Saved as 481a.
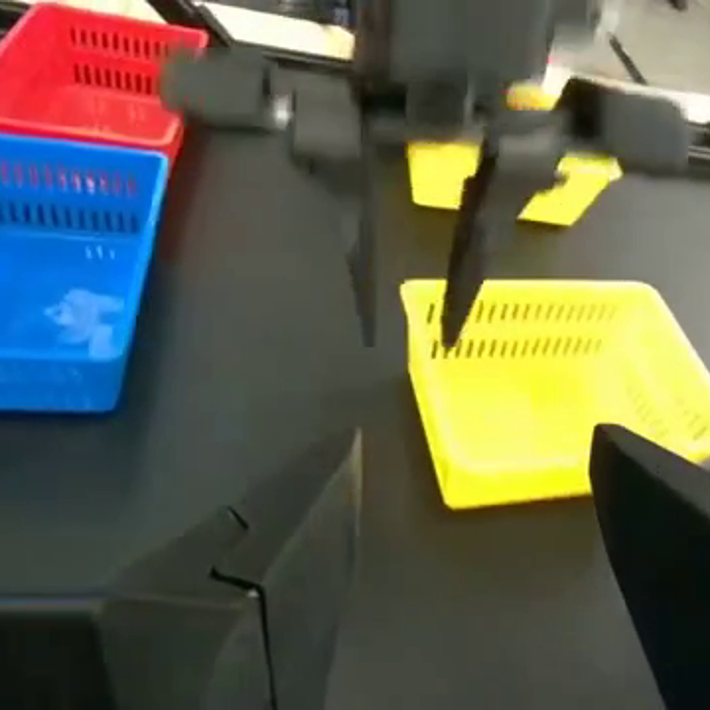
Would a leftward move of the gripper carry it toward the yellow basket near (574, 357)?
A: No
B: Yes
A: No
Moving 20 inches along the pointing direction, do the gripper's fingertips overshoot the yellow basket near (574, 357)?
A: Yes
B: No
A: Yes
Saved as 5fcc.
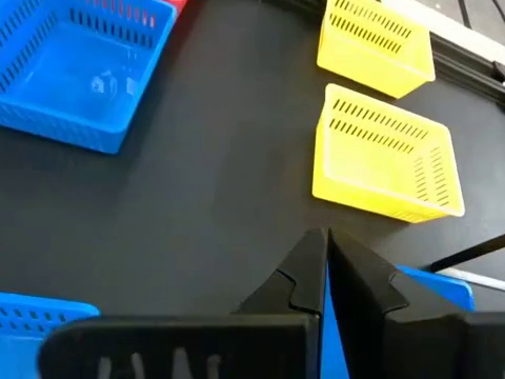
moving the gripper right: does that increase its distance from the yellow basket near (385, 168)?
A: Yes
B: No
B: No
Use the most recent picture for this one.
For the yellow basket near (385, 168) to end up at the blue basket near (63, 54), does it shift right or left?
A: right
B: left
B: left
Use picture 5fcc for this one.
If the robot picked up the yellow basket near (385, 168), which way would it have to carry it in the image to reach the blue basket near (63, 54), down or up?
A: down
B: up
B: up
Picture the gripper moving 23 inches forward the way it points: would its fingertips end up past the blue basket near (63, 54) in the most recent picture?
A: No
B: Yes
B: Yes
